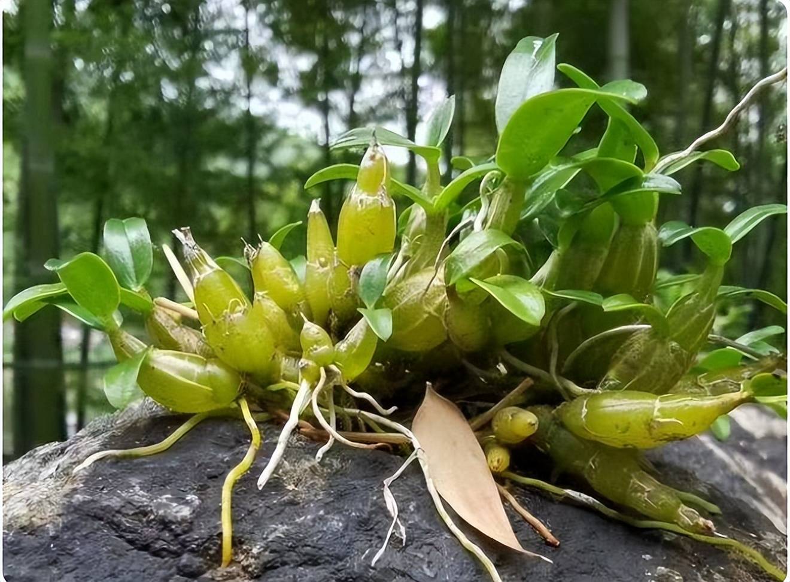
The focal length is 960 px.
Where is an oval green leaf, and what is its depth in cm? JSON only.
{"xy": [516, 296], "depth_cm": 27.7}
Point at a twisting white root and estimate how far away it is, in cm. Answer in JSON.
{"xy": [148, 448], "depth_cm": 28.3}
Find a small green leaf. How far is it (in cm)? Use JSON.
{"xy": [352, 175], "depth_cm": 33.1}
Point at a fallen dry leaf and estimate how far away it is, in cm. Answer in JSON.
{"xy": [461, 468], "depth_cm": 28.5}
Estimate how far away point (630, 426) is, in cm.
27.6
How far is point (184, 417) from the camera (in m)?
0.304
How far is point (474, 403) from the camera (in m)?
0.322
